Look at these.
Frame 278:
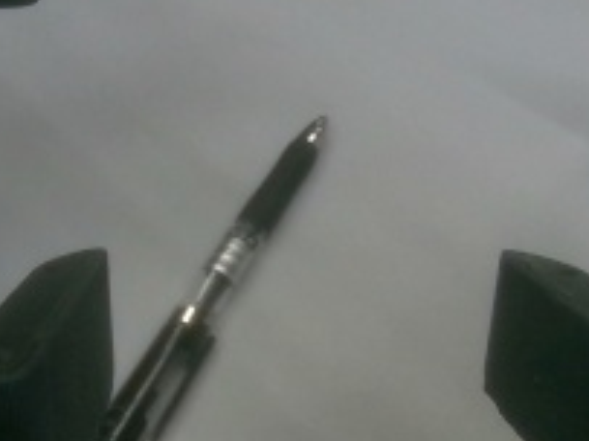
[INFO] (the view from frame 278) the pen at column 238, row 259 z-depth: 19.8 centimeters
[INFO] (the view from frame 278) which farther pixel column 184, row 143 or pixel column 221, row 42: pixel column 221, row 42
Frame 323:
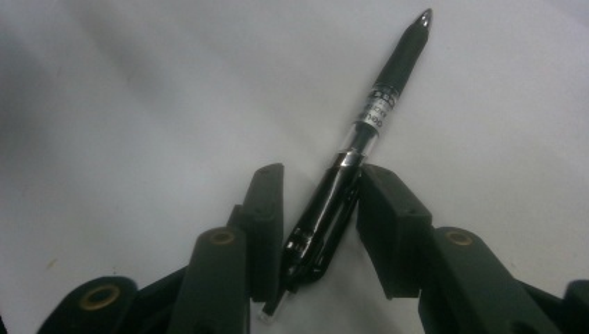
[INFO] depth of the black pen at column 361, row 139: 11.5 centimeters
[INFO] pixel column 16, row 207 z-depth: 11.2 centimeters
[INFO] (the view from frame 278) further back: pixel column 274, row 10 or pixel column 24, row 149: pixel column 274, row 10
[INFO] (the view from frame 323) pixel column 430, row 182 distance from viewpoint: 11.6 centimeters
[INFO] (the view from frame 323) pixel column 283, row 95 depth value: 13.1 centimeters
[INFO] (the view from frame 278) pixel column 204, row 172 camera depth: 22.2 centimeters
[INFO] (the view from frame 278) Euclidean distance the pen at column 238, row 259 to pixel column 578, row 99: 13.5 centimeters
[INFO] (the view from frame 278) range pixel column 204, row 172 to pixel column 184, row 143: 1.7 centimeters
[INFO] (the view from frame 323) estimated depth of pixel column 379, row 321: 9.8 centimeters
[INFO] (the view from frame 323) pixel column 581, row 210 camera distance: 11.2 centimeters
